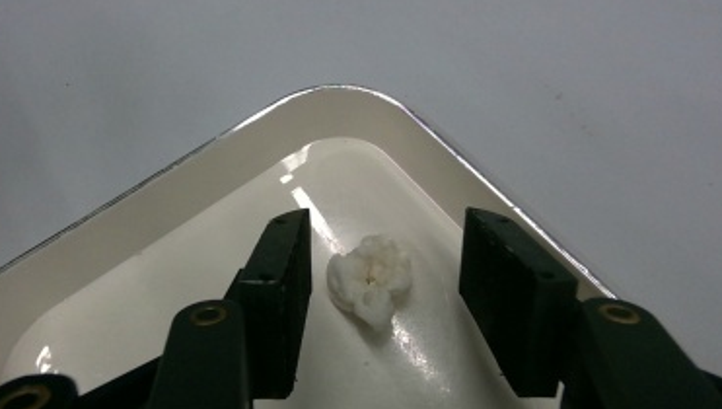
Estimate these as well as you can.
### Is the surface at [4, 84] at less than 40 cm from the camera?
Yep.

### Is the surface at [207, 205] more in the foreground than the surface at [185, 119]?
Yep.

### Looking at this photo, what's the depth of the surface at [567, 312]?
Estimated at 6.8 cm.

### If you measured from the camera, would the surface at [109, 293] or the surface at [429, 0] be closer?
The surface at [109, 293], I think.

